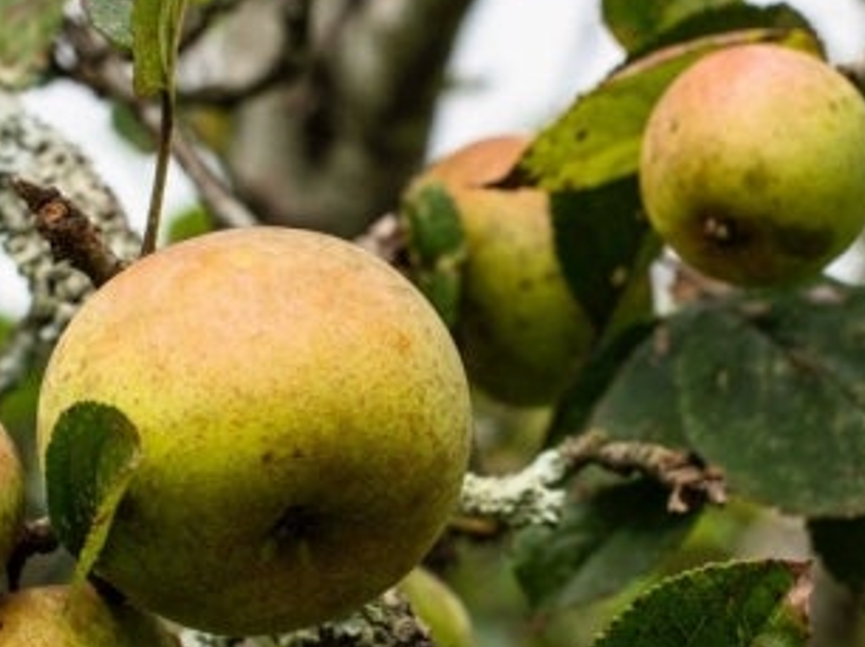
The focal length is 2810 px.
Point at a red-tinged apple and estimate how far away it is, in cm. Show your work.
Location: (269, 428)
Edge pixels: (185, 247), (349, 608)
Apparent span = √((349 − 185)² + (608 − 247)²) = 397 px
True span ≈ 7.0 cm
Distance = focal length × true span / apparent span = 2810 × 7.0 / 397 = 49.5 cm
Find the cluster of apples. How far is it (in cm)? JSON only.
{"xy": [190, 538], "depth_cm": 49.4}
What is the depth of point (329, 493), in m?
0.49
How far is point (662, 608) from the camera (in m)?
0.48
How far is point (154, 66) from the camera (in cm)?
51.9
